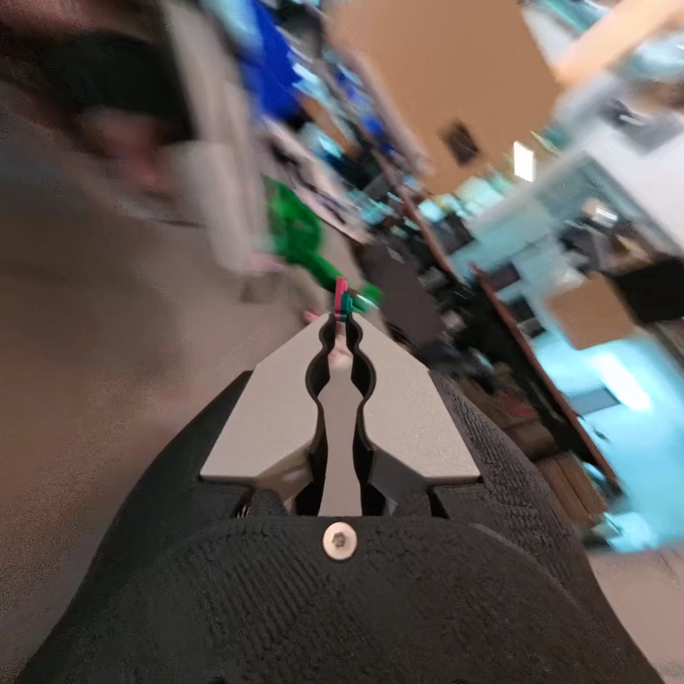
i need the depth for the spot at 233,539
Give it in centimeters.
5.0
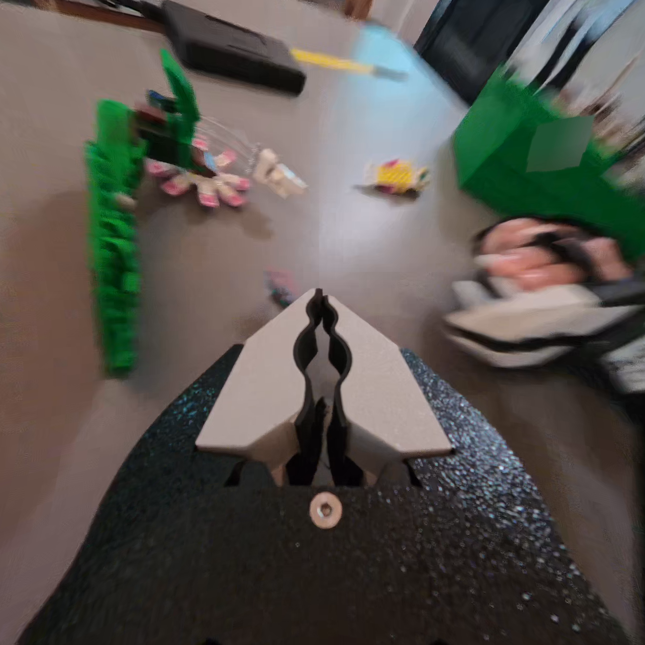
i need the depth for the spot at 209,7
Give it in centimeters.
31.7
